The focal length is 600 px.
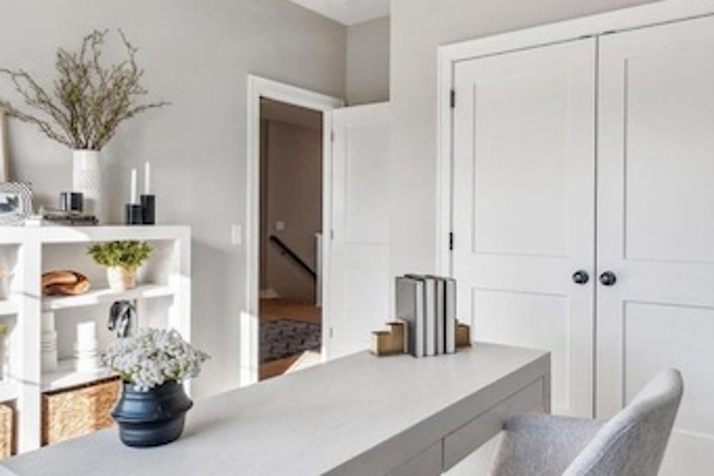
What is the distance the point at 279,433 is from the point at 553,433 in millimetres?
733

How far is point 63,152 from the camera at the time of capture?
116 inches

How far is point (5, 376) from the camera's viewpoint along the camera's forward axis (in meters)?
2.55

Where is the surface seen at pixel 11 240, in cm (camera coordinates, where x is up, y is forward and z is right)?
(-1, 243, -132)

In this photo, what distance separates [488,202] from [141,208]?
1720 mm

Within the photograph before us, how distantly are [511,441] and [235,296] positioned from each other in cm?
243

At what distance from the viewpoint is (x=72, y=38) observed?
9.74ft

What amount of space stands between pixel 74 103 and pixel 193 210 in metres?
0.86

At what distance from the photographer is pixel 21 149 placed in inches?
110

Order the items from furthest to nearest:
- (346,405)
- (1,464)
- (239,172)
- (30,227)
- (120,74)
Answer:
(239,172), (120,74), (30,227), (346,405), (1,464)

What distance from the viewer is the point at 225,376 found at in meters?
3.67

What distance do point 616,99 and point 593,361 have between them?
45.9 inches

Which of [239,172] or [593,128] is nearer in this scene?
[593,128]

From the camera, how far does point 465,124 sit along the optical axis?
3.05 metres

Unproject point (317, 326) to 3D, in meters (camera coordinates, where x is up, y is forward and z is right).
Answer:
(-0.94, 6.48, -0.40)

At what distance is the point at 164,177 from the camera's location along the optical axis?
3354mm

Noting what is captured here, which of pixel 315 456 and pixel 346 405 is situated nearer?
pixel 315 456

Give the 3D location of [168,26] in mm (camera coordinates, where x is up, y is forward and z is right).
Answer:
(1156, 3372, -1016)

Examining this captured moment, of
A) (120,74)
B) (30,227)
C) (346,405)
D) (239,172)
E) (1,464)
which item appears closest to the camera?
(1,464)

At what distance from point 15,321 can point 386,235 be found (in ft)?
7.16

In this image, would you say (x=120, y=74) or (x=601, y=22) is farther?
(x=120, y=74)

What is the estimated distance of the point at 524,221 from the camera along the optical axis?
284 centimetres

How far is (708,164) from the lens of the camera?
7.60 feet
